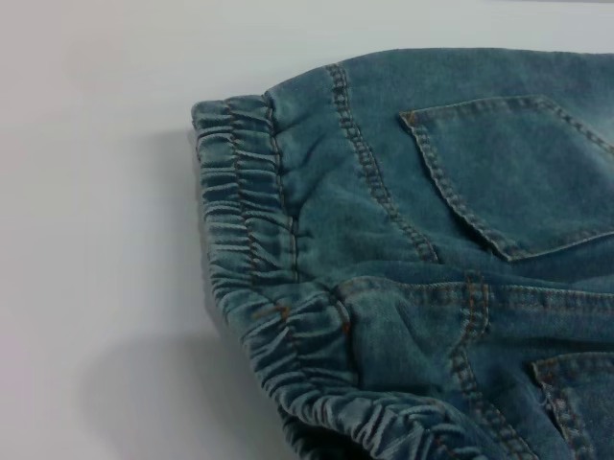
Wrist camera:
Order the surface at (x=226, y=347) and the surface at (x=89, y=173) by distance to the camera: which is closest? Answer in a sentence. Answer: Of the surface at (x=226, y=347) and the surface at (x=89, y=173), nearest the camera position is the surface at (x=226, y=347).
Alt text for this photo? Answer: Blue denim garment with an elastic waistband on a white surface.
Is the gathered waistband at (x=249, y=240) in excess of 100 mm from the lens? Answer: Yes.
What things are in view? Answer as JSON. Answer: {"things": ["blue denim garment", "gathered elastic waistband", "stitched pockets", "white surface"]}
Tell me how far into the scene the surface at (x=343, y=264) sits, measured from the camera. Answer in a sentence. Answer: By my estimate, the surface at (x=343, y=264) is 270 mm from the camera.
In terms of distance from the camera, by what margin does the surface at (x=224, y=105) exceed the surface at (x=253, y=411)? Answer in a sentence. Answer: The distance from the camera to the surface at (x=224, y=105) exceeds that to the surface at (x=253, y=411) by 50 mm.
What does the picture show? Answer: A blue denim garment with a gathered elastic waistband and stitched pockets lies on a plain white surface.
